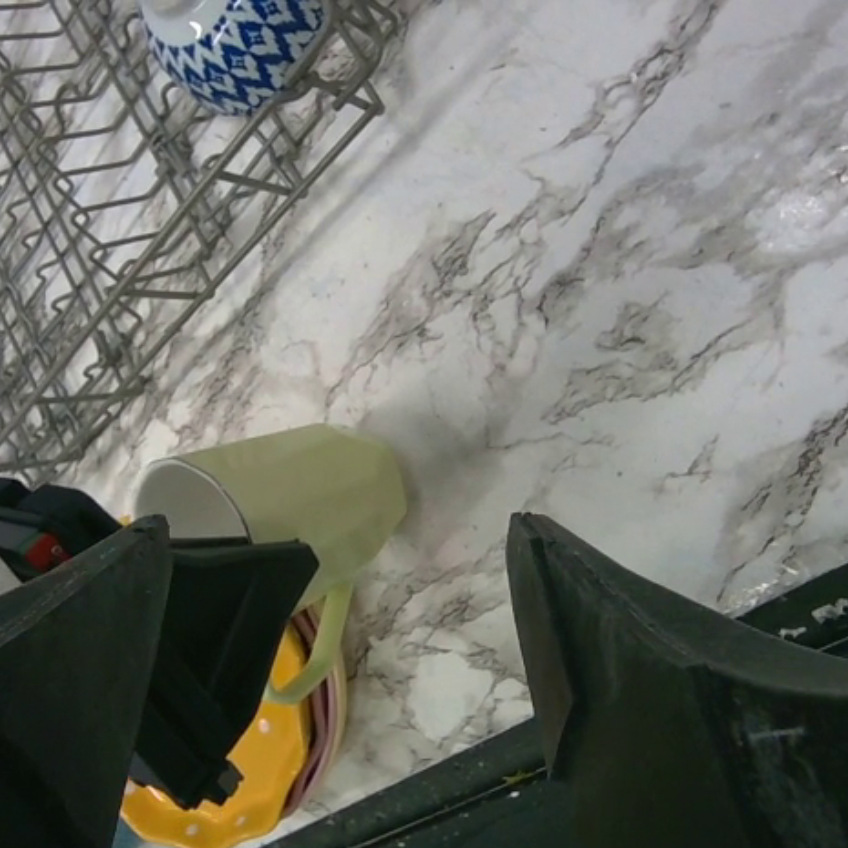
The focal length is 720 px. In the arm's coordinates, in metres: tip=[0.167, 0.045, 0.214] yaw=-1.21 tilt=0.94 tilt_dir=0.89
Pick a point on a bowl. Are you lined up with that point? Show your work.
Bowl: pixel (232, 53)
Spot straight below the gripper: (622, 446)
Offset right in the image ~ -0.180 m
Offset up in the image ~ 0.195 m
Image right, in the arm's axes = (cos(yaw), sin(yaw)) = (cos(-1.21), sin(-1.21)) = (0.353, -0.936)
Image up, in the arm's axes = (-sin(yaw), cos(yaw)) = (0.936, 0.353)
Move = offset right * image right + offset up * image up = -0.180 * (0.353, -0.936) + 0.195 * (0.936, 0.353) = (0.119, 0.237) m
Goal = tip + move = (0.167, 0.045) + (0.119, 0.237) = (0.286, 0.282) m
Length of the move = sqrt(0.119**2 + 0.237**2) = 0.265 m
Lined up (within 0.02 m)? 0.265 >= 0.02, so no
